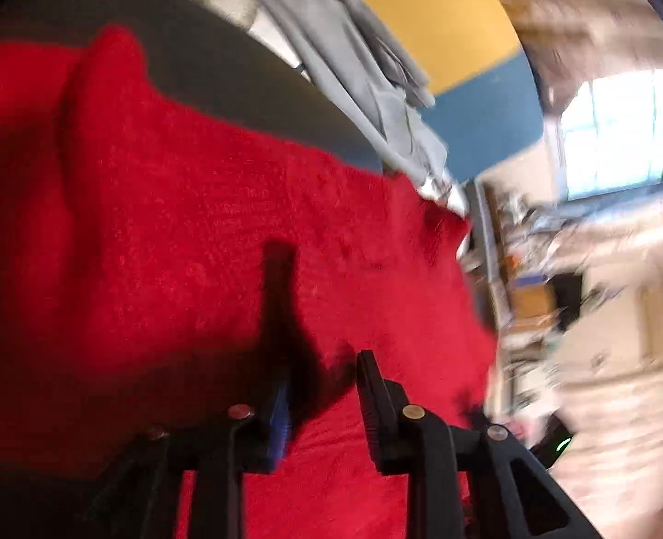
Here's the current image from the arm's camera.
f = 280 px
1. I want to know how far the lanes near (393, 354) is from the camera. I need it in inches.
I can't see the lanes here.
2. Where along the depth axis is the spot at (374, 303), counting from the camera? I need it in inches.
~6.8 inches.
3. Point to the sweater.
(193, 237)
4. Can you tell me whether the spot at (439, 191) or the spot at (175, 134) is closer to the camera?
The spot at (175, 134).
